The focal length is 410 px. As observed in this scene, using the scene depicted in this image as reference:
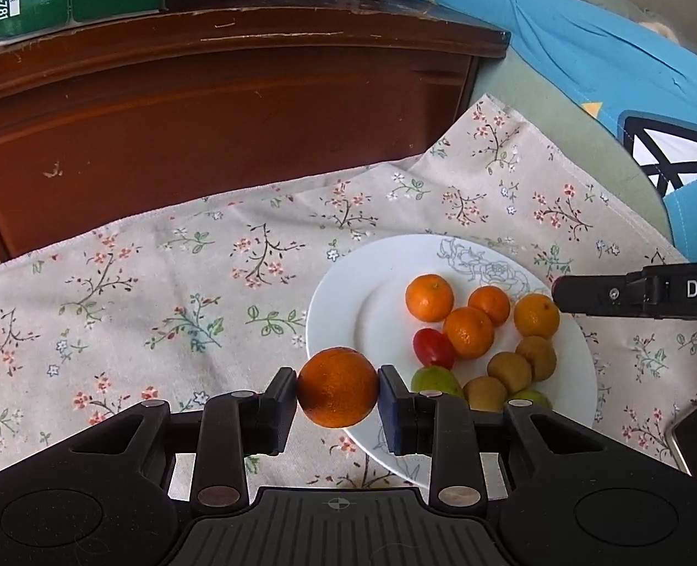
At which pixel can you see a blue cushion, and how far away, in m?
[614, 79], 0.252 m

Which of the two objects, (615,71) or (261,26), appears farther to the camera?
(615,71)

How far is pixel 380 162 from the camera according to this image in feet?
1.26

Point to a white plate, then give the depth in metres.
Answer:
(339, 294), 0.269 metres

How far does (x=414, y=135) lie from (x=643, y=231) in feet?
0.76

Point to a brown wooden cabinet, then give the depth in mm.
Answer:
(207, 116), 268 mm

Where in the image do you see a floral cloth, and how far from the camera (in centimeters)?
[118,294], 25.1 centimeters

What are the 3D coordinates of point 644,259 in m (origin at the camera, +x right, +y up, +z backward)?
(0.240, 0.019, -0.271)

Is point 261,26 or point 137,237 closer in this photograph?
point 261,26

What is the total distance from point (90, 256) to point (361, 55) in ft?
0.85

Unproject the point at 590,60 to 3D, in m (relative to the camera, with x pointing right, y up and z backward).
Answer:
(0.204, 0.186, -0.264)

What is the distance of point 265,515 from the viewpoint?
56 millimetres

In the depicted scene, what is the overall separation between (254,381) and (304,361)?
33 millimetres

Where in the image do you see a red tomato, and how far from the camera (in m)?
[433,348], 0.240 m

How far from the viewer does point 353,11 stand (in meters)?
0.24

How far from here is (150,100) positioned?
0.23m

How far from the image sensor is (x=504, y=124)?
0.33m

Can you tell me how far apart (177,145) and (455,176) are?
0.27 metres

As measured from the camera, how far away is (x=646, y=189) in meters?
0.26

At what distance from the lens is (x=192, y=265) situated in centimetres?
27.6

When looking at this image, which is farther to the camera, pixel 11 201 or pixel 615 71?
pixel 615 71

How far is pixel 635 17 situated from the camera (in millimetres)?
673
